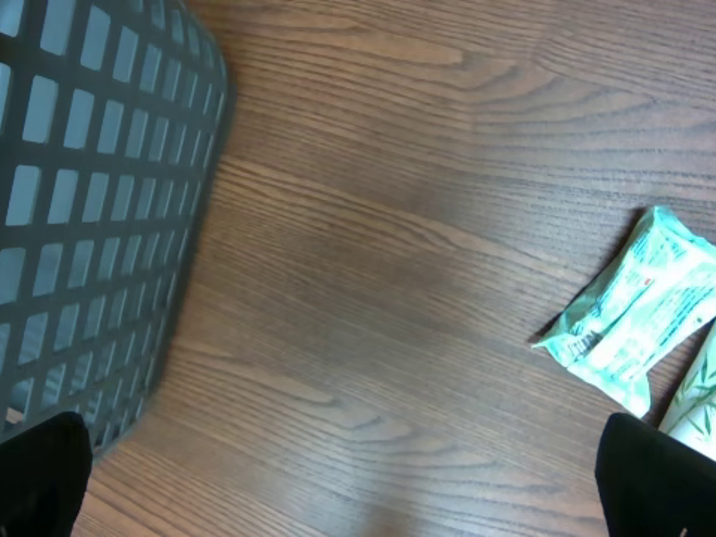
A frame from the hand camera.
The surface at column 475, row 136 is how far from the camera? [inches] 14.1
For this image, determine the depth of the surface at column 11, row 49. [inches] 6.4
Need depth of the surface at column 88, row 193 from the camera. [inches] 9.4
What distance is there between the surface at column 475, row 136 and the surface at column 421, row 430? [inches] 9.1
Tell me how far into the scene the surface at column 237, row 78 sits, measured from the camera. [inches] 15.3
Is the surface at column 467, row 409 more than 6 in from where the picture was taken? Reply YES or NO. YES.
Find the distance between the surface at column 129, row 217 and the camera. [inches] 11.1
